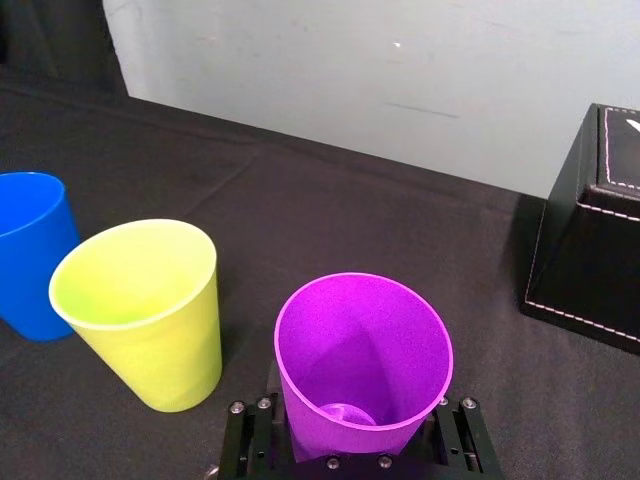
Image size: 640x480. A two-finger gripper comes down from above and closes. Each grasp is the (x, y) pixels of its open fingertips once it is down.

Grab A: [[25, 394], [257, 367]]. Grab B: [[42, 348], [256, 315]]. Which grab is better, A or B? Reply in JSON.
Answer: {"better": "B", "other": "slips"}

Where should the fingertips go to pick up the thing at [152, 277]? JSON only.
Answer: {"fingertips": [[51, 356], [243, 278]]}

